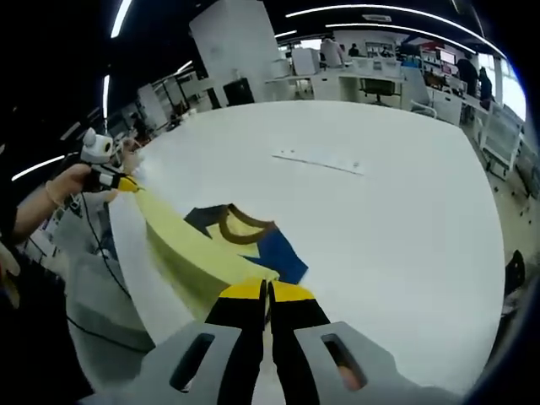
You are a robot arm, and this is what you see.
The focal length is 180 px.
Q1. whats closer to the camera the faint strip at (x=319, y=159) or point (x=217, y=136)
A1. The faint strip at (x=319, y=159).

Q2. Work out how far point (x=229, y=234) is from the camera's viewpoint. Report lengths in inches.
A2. 14.2 in.

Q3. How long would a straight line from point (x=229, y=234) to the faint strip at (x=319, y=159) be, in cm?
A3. 30.6 cm.

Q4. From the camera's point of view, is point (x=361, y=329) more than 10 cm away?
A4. Yes.

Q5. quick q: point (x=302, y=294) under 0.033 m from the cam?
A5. No.

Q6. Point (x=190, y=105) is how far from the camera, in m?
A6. 4.659 m.

